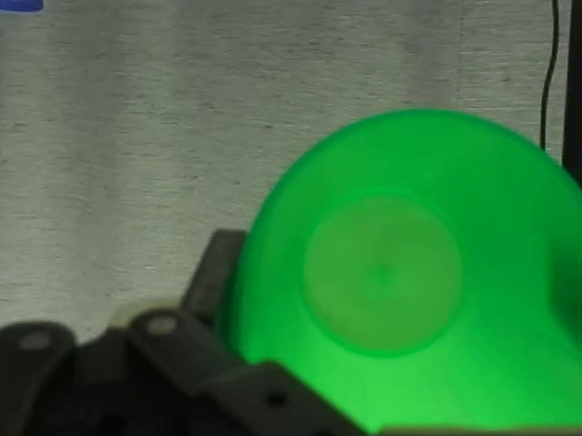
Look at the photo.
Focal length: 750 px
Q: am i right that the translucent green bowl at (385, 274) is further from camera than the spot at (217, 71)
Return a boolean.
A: False
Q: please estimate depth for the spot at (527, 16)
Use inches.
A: Roughly 33.1 inches.
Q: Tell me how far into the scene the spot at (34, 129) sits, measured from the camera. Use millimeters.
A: Around 1024 millimeters.
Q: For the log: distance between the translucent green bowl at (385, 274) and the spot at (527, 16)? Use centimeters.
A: roughly 76.1 centimeters
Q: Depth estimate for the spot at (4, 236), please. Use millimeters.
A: 1062 millimeters or so.
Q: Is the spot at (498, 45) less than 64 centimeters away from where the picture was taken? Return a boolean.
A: False
